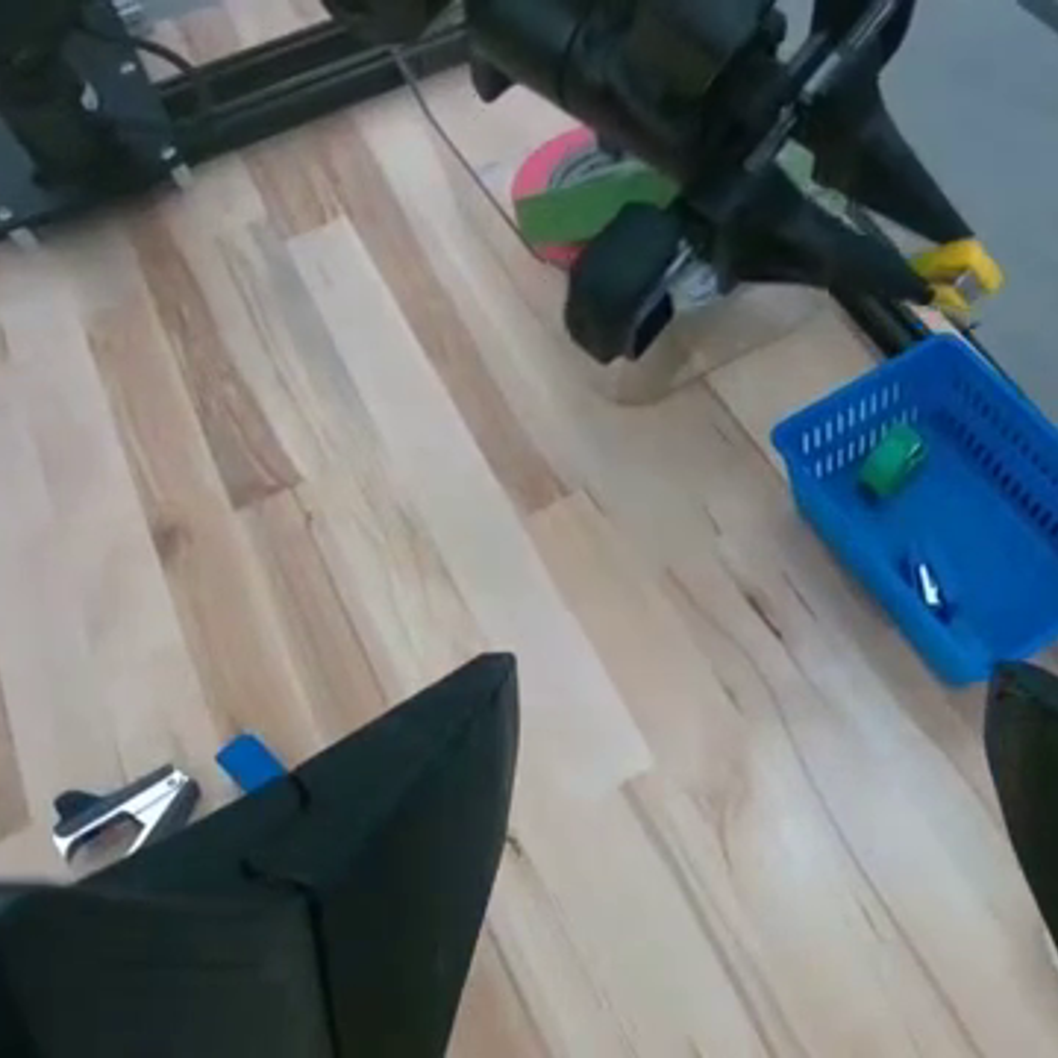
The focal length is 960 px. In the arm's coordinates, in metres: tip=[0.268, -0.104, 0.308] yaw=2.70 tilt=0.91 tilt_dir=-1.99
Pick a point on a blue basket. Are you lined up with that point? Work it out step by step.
Blue basket: at (1033, 539)
Going straight down, the gripper lands at: (722, 995)
Gap right in the picture ≈ 0.161 m
Gap up in the picture ≈ 0.204 m
Picture right, in the arm's axes = (cos(yaw), sin(yaw)) = (cos(2.70), sin(2.70)) = (-0.904, 0.427)
Picture up, in the arm's axes = (-sin(yaw), cos(yaw)) = (-0.427, -0.904)
Move = gap right · picture right + gap up · picture up = 0.161 · (-0.904, 0.427) + 0.204 · (-0.427, -0.904) = (-0.233, -0.116) m
Goal = tip + move = (0.268, -0.104) + (-0.233, -0.116) = (0.035, -0.220) m
Distance to move = √((-0.233)² + (-0.116)²) = 0.260 m
Lined up (within 0.02 m)? 0.260 ≥ 0.02, so no
